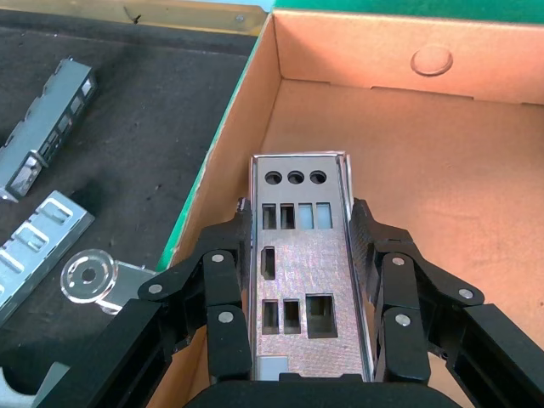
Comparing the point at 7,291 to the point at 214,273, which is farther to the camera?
the point at 7,291

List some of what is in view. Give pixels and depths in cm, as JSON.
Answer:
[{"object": "plate", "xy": [306, 271], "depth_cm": 15.9}]

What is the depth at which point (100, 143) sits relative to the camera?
30.8 cm

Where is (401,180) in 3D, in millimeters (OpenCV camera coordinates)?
(85, -15, 239)

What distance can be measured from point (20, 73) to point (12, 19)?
0.093 metres

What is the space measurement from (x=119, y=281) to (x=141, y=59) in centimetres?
25.1

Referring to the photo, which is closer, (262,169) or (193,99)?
(262,169)

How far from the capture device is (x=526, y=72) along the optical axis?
238 millimetres

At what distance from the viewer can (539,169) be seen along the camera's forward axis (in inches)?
9.18

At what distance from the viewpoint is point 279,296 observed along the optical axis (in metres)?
0.153

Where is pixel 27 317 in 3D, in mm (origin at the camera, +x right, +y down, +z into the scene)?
(-157, 73, 240)

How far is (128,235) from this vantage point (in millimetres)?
266

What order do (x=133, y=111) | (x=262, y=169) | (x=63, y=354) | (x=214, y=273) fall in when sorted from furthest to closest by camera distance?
(x=133, y=111), (x=63, y=354), (x=262, y=169), (x=214, y=273)

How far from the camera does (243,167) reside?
22.9 centimetres

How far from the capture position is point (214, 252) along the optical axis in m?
0.125

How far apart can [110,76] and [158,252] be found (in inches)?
7.36

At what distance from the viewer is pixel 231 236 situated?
138 millimetres

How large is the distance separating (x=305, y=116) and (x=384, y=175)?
74 mm
